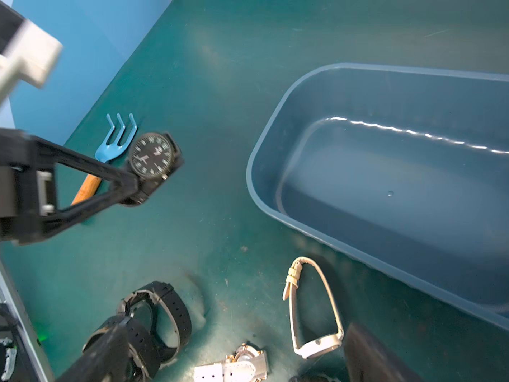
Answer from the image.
- I need the approach-axis distance from the fingertips to the glossy blue-grey plastic storage box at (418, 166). [centimetres] Digits only.
= 16.9
- State the lateral offset of the glossy blue-grey plastic storage box with respect to the gripper tips. [centimetres]
= 18.5 right
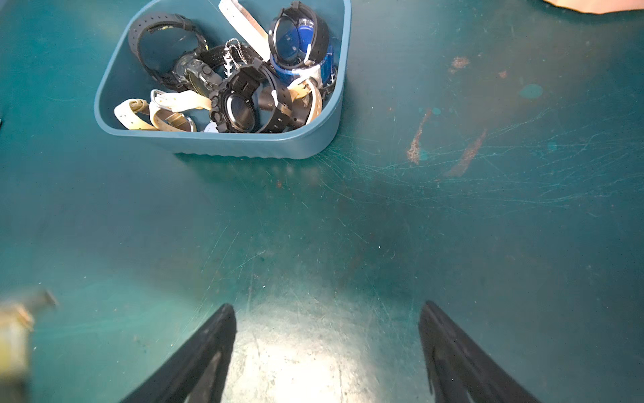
- I need the approach-axis distance from the fingertips to the storage box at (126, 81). [centimetres] Digits only.
= 20.2
- State the lateral offset of the storage box with respect to the gripper tips. [centimetres]
= 21.1 left
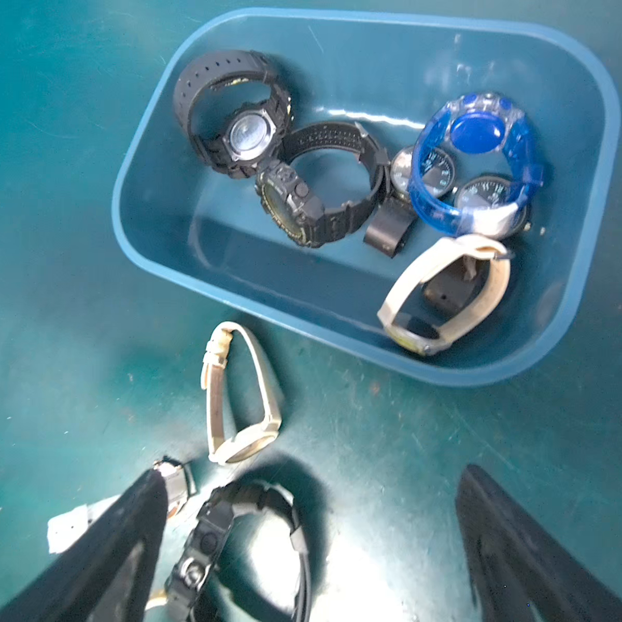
- I need the approach-axis distance from the fingertips to the watch at (315, 223). [centimetres] Digits only.
= 13.1
- State the lateral offset of the watch at (315, 223) with respect to the gripper tips. [centimetres]
= 0.7 right
